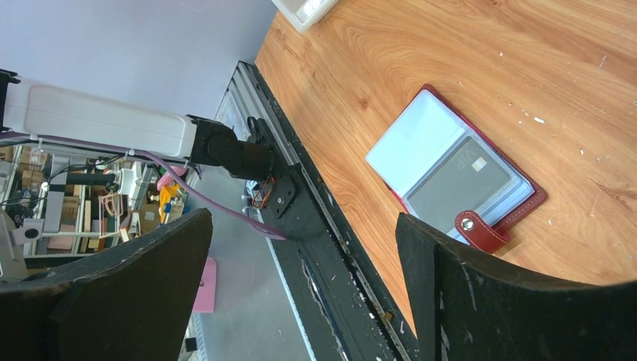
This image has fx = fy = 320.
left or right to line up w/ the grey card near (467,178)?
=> right
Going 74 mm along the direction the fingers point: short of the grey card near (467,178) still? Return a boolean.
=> true
